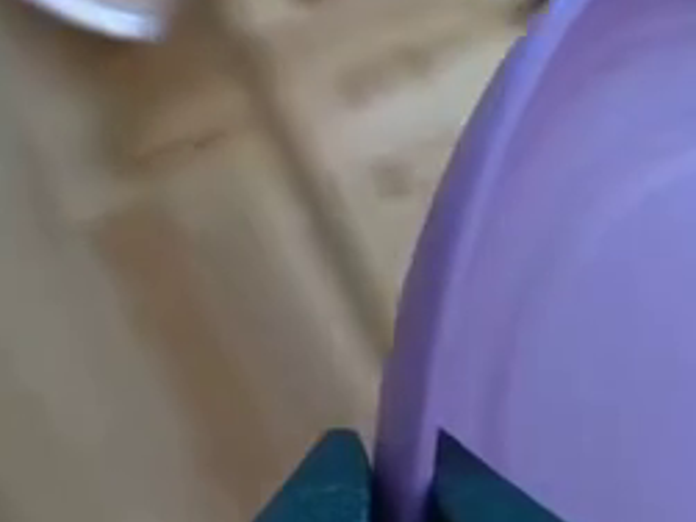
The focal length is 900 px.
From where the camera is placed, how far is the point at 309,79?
0.231 metres

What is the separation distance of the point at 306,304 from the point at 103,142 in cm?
11.2

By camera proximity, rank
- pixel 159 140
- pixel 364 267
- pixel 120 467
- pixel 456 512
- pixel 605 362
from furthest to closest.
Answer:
pixel 159 140, pixel 120 467, pixel 364 267, pixel 605 362, pixel 456 512

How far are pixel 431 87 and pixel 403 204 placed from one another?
0.112 ft

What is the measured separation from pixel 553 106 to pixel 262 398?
27.8cm

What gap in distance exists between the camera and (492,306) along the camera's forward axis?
0.418ft

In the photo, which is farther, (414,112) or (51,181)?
(51,181)

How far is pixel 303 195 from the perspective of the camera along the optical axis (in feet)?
0.770

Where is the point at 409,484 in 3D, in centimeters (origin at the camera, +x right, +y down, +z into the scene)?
(0.6, 2.2, 8.8)

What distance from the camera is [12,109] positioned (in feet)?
1.191

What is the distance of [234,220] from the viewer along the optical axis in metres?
0.397

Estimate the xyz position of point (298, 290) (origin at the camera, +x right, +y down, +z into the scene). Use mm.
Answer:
(-23, 14, 404)

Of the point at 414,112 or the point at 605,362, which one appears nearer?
the point at 605,362

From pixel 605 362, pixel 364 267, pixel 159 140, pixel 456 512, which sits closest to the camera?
pixel 456 512

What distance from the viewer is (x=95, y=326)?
0.362m

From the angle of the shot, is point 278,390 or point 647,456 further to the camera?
point 278,390

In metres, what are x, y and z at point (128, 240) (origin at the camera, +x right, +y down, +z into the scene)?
(-0.092, -0.008, 0.375)

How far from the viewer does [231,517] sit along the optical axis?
373 mm

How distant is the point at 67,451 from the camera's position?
0.349 meters

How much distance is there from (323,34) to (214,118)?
172 mm

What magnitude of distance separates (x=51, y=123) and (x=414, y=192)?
196 millimetres

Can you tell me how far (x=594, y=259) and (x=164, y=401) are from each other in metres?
0.262

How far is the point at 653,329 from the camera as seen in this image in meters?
0.147
